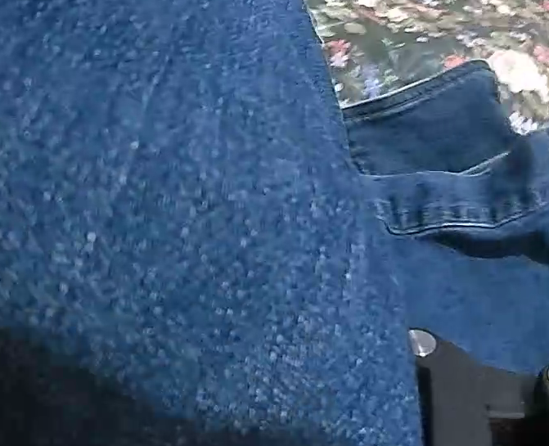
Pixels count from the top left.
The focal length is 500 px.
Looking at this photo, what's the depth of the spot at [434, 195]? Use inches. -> 11.1in.
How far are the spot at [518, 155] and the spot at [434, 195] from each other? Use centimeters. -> 6.6cm.
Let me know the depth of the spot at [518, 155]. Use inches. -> 11.4in.
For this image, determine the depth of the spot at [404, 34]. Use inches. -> 15.2in.
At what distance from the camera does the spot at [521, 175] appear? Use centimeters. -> 28.4cm.
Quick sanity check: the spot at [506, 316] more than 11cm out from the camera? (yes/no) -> Yes.
